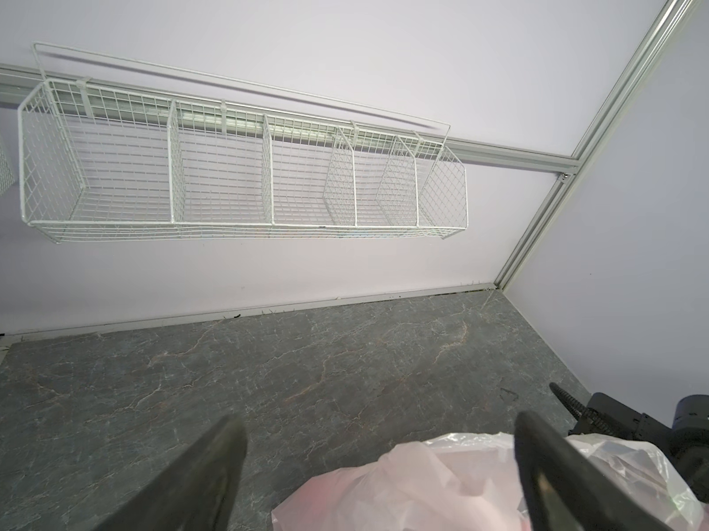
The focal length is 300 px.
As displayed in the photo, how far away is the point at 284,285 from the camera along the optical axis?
0.688m

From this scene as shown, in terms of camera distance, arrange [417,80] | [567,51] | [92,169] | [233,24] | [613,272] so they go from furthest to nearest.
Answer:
[613,272]
[567,51]
[417,80]
[92,169]
[233,24]

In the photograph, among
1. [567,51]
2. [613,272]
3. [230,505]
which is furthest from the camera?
[613,272]

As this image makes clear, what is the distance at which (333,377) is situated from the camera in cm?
59.2

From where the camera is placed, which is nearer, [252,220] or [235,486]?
[235,486]

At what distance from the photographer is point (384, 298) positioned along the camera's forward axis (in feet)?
2.594

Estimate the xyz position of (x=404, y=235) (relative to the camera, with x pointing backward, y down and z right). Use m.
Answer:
(-0.507, -0.048, 0.087)

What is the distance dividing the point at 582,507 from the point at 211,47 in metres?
0.505

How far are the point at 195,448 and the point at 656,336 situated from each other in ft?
2.955

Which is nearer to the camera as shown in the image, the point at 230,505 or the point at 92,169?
the point at 230,505

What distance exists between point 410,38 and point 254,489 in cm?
66.7

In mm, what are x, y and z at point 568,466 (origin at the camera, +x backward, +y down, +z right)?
(-66, 43, 49)

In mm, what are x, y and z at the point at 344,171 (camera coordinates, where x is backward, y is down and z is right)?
(-555, -165, -16)

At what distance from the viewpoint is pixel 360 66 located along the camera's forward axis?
0.454 meters

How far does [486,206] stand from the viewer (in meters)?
0.746

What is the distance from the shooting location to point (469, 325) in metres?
0.782

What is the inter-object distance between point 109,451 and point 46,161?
0.374m

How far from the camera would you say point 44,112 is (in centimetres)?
36.6

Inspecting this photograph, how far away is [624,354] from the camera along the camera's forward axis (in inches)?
26.71

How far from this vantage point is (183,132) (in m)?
0.439

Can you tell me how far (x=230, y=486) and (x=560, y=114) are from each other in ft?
2.719

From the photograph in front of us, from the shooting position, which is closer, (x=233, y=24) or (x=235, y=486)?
(x=235, y=486)

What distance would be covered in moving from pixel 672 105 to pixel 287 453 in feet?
3.187
